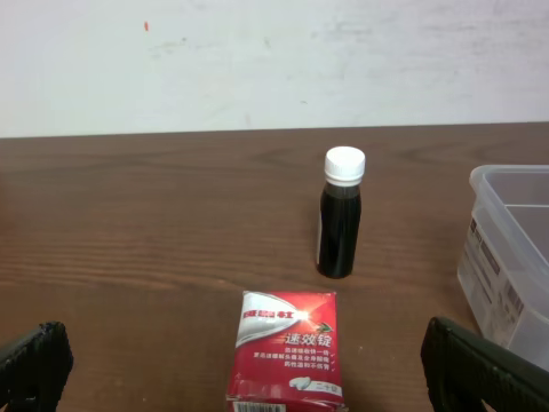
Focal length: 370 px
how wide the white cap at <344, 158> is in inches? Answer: roughly 1.1 inches
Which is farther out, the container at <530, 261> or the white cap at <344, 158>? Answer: the white cap
